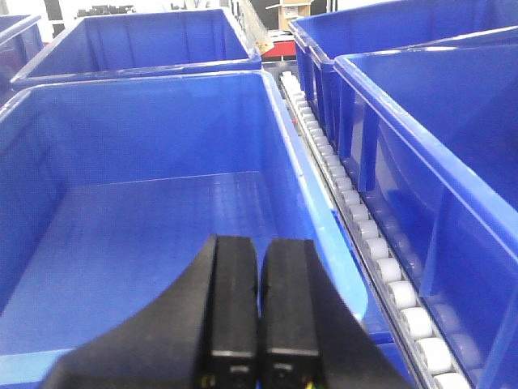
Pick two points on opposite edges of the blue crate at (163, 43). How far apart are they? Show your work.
Actual span ≈ 35.4 cm
Edges: (39, 54), (244, 36)
Span in the image = sqrt((244 - 39)^2 + (54 - 36)^2) = 206 px
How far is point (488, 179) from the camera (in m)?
0.573
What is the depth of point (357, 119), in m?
0.560
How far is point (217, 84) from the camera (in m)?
0.552
